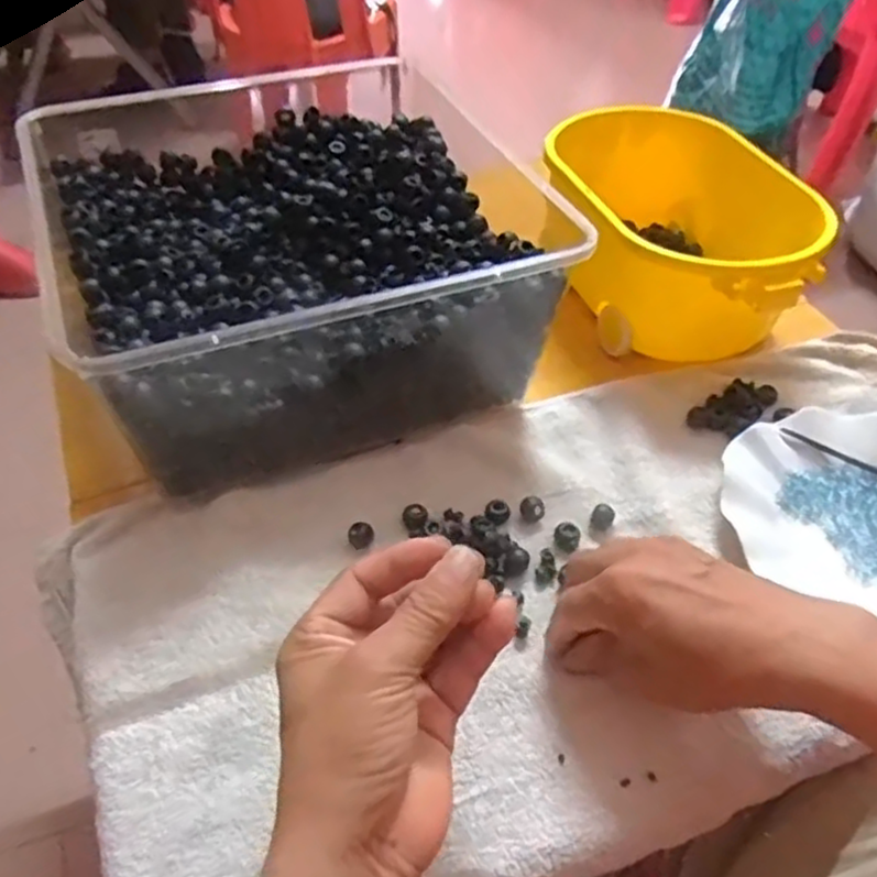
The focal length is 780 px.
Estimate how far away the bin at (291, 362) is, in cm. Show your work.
Edge pixels: (42, 313), (597, 235)
Actual size ~ 39.0 cm
Size in pixels = sqrt((597 - 42)**2 + (313 - 235)**2) = 560 px
Distance from the camera = focal length * actual size / size in pixels = 780 * 39.0 / 560 = 54.3 cm
